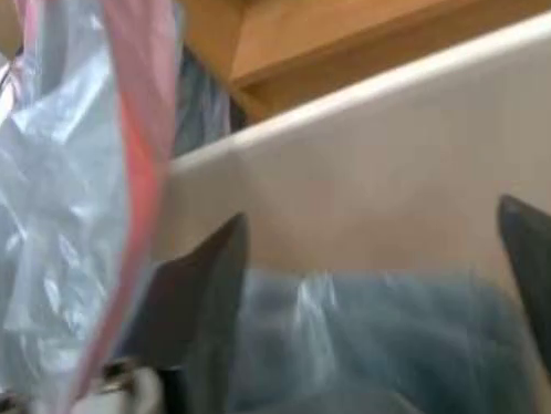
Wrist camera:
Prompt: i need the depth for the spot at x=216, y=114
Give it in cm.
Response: Somewhere near 59.1 centimetres.

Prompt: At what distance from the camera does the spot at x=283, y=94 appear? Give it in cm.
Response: Approximately 58.6 centimetres.

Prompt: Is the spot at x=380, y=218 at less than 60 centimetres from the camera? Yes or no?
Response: yes

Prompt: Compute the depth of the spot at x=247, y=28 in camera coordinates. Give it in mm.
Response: Close to 574 millimetres.

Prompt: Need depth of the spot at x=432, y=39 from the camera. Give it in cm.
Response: Roughly 49.4 centimetres.

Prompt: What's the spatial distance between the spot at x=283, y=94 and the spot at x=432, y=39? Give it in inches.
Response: It comes to 6.6 inches.

